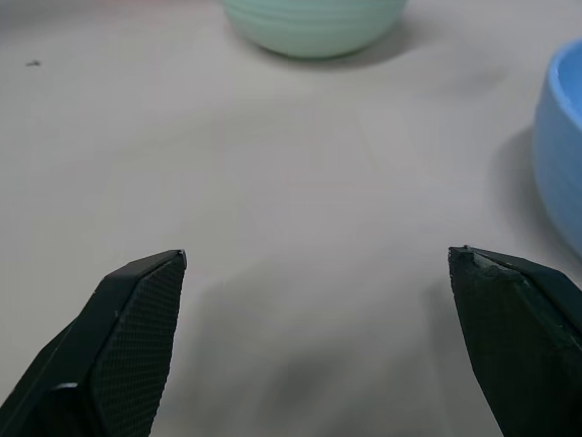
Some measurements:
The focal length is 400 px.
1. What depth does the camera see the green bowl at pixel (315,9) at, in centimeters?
19.8 cm.
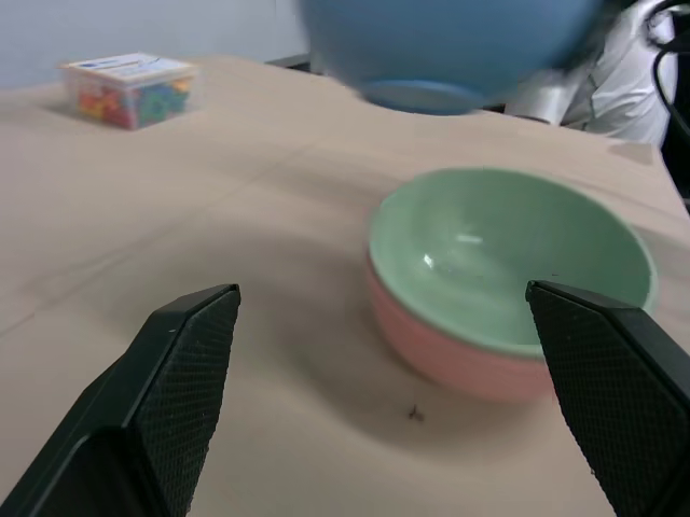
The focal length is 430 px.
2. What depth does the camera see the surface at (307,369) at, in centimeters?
22.6 cm.
